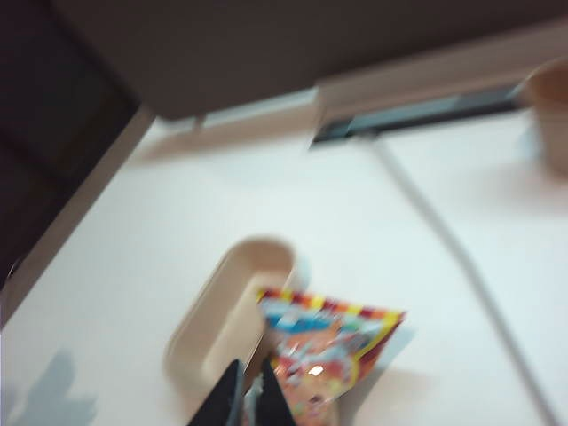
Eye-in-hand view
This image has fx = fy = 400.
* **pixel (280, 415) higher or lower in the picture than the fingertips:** lower
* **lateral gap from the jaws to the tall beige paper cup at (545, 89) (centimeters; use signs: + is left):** -25
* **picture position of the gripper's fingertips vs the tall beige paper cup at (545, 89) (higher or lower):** lower
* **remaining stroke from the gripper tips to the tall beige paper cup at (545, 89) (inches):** 13
